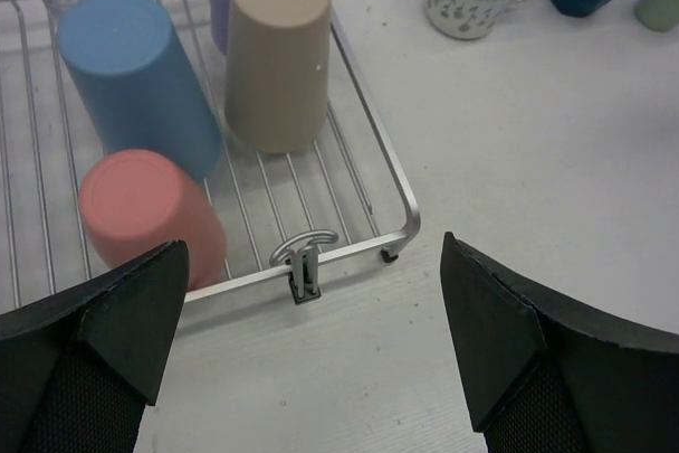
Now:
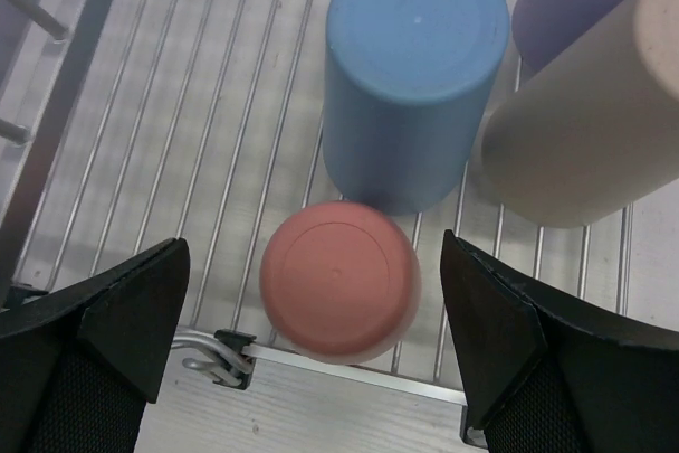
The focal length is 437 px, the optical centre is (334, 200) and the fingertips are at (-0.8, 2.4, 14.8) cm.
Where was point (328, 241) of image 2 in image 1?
[119, 174]
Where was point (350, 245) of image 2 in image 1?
[134, 170]
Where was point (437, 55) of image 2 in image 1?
[134, 44]
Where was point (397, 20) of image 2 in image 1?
[102, 34]
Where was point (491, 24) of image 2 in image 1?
[158, 19]
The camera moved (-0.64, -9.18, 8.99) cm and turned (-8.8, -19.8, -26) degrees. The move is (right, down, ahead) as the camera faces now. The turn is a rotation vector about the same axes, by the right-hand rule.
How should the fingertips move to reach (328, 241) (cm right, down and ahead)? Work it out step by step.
In image 1: (119, 174)
Lens distortion: small
Without the rotation = (119, 174) rotated by (8.8, 19.8, 26) degrees = (321, 58)
Shift in y = 58 − 241 = -183 px
Pixels from centre = 58 − 200 = -142 px
Depth = (focal length × move down − pixels from centre × move ahead) / shift = (437 × (-9.18) − (-142) × 8.99) / (-183) = (-4011.66 − (-1276.58)) / (-183) = -2735.08 / (-183) = 14.9 cm
Right of the camera = (x − centre x) × depth / focal length = (328 − 334) × 14.9 / 437 = -0.2 cm
Down from the camera = (y − centre y) × depth / focal length = (241 − 200) × 14.9 / 437 = 1.4 cm
Offset = (right, down, depth) − fingertips = (-0.2, 1.4, 14.9) − (-0.8, 2.4, 14.8) = (0.6, -1.0, 0.1) cm
Between the fingers? maybe
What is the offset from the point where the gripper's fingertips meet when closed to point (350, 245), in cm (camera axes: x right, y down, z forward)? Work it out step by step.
In image 1: (134, 170)
Lens distortion: small
Without the rotation = (134, 170) rotated by (8.8, 19.8, 26) degrees = (335, 60)
Shift in y = 60 − 245 = -185 px
Pixels from centre = 60 − 200 = -140 px
Depth = (focal length × move down − pixels from centre × move ahead) / shift = (437 × (-9.18) − (-140) × 8.99) / (-185) = (-4011.66 − (-1258.6)) / (-185) = -2753.06 / (-185) = 14.9 cm
Right of the camera = (x − centre x) × depth / focal length = (350 − 334) × 14.9 / 437 = 0.5 cm
Down from the camera = (y − centre y) × depth / focal length = (245 − 200) × 14.9 / 437 = 1.5 cm
Offset = (right, down, depth) − fingertips = (0.5, 1.5, 14.9) − (-0.8, 2.4, 14.8) = (1.3, -0.9, 0.1) cm
Between the fingers? maybe
